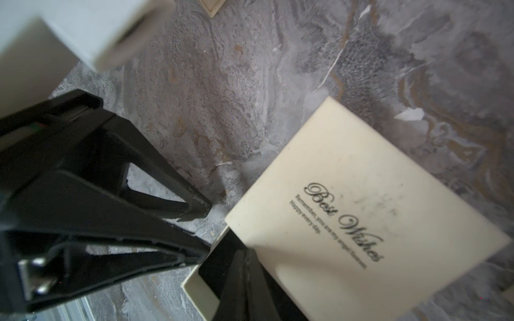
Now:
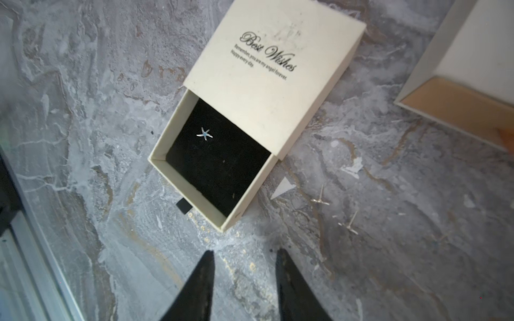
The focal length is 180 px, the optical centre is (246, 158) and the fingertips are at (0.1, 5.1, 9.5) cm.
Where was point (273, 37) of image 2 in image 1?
[353, 202]
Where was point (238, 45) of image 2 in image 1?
[300, 197]
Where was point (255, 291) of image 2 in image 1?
out of view
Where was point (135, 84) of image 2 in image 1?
[166, 142]
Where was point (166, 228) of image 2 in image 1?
[190, 310]
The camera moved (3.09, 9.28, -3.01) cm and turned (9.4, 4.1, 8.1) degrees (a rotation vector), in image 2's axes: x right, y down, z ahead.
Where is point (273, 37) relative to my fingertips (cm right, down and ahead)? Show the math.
In image 1: (353, 202)
Lens distortion: small
Without the rotation = (353, 202) rotated by (-9.4, -4.1, -8.1) degrees = (348, 217)
Shift in y = 217 − 37 = 180 px
Pixels from centre = 217 − 158 = 59 px
Depth = (focal length × move down − pixels from centre × move ahead) ÷ shift = (180 × 9.28 − 59 × (-3.01)) ÷ 180 = (1670.4 − (-177.59)) ÷ 180 = 1847.99 ÷ 180 = 10.3 cm
Right of the camera ≈ 1.5 cm
Down from the camera ≈ -6.5 cm
Offset = (right, down, depth) − fingertips = (1.5, -6.5, 10.3) − (0.1, 5.1, 9.5) = (1.4, -11.6, 0.8) cm
Between the fingers? no
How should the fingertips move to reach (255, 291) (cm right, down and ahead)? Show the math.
In image 1: out of view, so can't triangulate
Depth ≈ 13.2 cm
Right of the camera ≈ 0.7 cm
Down from the camera ≈ 9.2 cm
Offset = (right, down, depth) − fingertips = (0.7, 9.2, 13.2) − (0.1, 5.1, 9.5) = (0.6, 4.1, 3.7) cm
Between the fingers? no
